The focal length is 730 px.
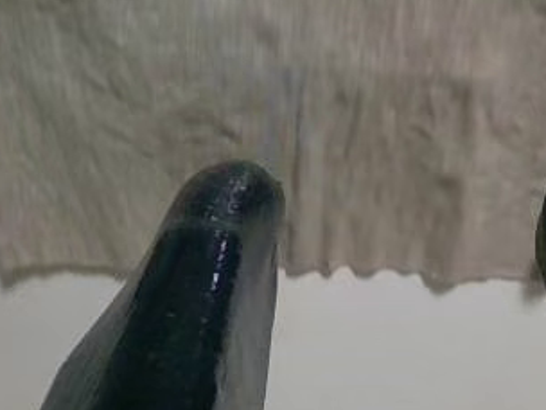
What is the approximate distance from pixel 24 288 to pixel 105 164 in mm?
137

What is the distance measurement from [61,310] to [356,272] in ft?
0.700

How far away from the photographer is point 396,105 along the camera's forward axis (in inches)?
15.86

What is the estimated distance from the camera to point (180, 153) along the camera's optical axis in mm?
448

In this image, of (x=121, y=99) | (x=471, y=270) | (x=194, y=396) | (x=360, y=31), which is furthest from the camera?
(x=471, y=270)

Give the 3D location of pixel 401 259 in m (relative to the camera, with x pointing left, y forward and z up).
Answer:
(-0.088, 0.494, -0.037)

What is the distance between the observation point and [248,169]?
0.309 feet

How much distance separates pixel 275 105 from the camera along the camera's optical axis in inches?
16.36

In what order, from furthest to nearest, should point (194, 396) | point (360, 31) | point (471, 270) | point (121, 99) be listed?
point (471, 270) → point (121, 99) → point (360, 31) → point (194, 396)

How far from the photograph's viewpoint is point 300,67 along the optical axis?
0.393 meters

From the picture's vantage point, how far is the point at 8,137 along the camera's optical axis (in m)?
0.456

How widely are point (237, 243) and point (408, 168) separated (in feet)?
1.220

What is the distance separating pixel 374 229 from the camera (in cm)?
47.8

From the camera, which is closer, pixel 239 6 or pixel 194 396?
pixel 194 396

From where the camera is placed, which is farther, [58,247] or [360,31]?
[58,247]

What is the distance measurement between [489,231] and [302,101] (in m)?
0.156

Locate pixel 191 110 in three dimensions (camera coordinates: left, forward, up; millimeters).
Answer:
(47, 425, 55)

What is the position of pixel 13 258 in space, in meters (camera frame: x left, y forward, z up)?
(0.173, 0.514, -0.034)

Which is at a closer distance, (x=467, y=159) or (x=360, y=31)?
(x=360, y=31)

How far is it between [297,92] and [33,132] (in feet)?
0.540

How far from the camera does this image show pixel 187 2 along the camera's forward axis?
38.1 cm

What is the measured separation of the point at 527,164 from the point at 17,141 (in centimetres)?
31.2

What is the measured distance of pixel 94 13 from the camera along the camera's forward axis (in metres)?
0.391
